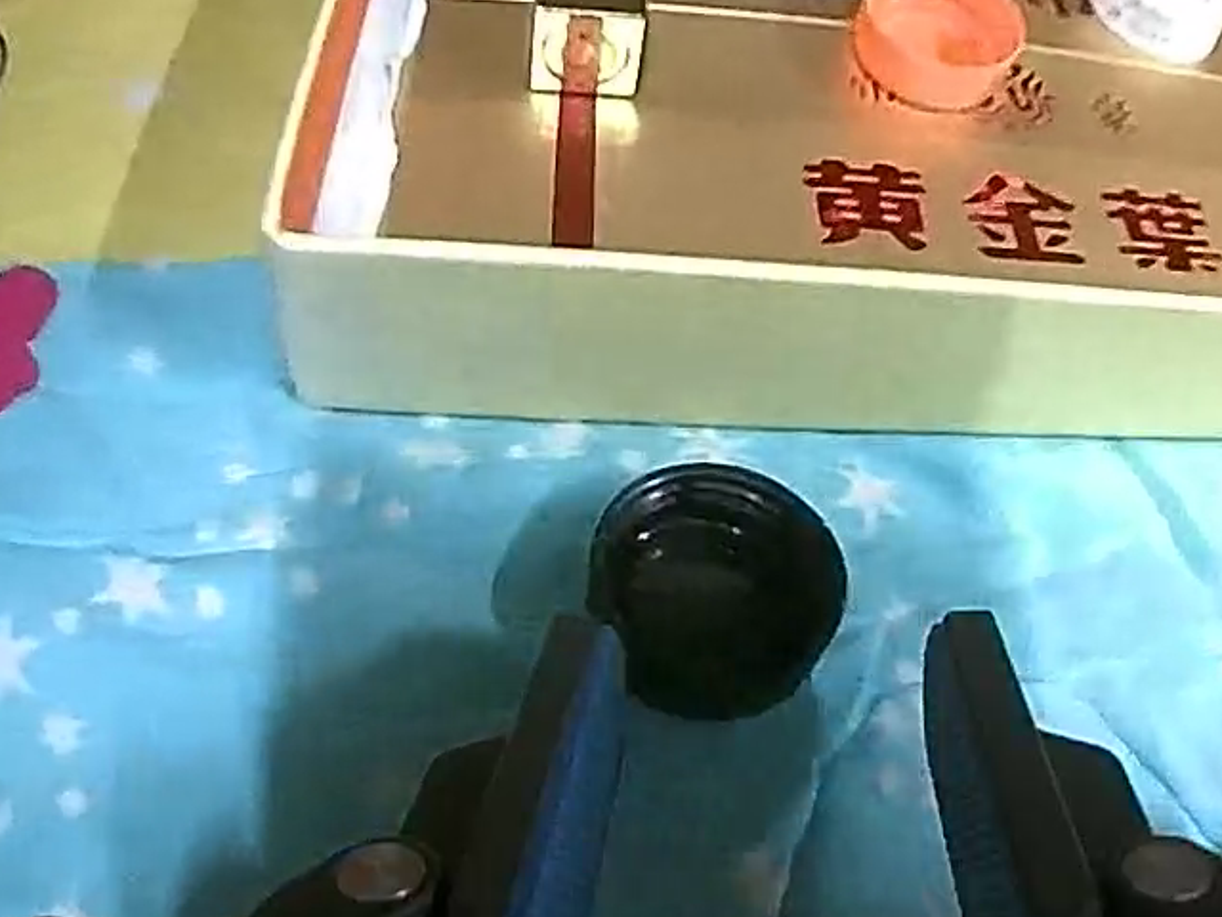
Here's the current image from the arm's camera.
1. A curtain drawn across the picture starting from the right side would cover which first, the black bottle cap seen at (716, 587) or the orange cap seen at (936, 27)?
the orange cap
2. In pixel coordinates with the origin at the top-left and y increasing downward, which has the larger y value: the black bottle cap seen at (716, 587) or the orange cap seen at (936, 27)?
the black bottle cap
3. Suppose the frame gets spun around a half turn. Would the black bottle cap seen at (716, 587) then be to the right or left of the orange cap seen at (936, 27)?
right
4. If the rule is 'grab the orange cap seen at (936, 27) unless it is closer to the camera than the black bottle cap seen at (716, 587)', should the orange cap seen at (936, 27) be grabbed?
yes
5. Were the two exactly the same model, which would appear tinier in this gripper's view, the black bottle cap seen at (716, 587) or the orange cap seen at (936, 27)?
the orange cap
